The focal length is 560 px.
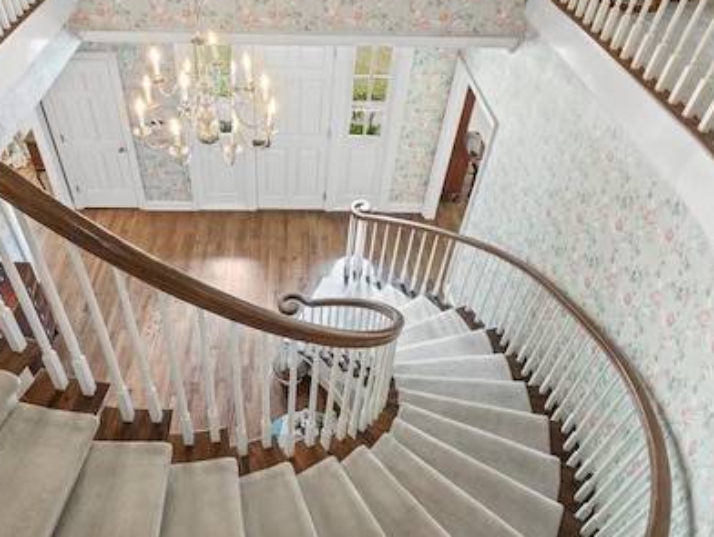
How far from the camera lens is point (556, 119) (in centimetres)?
377

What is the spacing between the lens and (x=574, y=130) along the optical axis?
3.55 m

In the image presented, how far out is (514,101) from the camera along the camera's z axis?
14.5ft

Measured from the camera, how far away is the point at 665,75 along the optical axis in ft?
7.99

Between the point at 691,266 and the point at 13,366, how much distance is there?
2.65 meters

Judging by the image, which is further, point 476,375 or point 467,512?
point 476,375

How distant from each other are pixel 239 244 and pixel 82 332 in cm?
186

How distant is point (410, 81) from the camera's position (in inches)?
222

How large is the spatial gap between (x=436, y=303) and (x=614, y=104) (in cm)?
250

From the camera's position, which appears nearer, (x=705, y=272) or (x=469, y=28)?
(x=705, y=272)

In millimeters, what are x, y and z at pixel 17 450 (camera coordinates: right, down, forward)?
(-921, 492, 1438)

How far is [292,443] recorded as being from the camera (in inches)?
85.2

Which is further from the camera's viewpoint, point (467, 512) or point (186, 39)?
point (186, 39)

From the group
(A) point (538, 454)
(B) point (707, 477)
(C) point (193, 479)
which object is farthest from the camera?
(A) point (538, 454)

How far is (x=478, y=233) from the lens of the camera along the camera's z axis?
5.17 meters

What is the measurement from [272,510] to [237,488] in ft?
0.60

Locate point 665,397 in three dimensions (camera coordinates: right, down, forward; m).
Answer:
(1.33, 0.56, 2.66)

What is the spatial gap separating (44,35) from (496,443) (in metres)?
3.58

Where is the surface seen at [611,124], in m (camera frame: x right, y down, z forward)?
(1.38, -0.80, 3.20)

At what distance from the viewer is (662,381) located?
269 centimetres

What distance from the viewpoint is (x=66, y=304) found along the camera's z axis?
15.6 feet

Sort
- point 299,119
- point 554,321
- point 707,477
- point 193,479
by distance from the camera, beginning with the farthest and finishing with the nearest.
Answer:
1. point 299,119
2. point 554,321
3. point 707,477
4. point 193,479

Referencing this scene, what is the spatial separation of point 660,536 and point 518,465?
116 cm
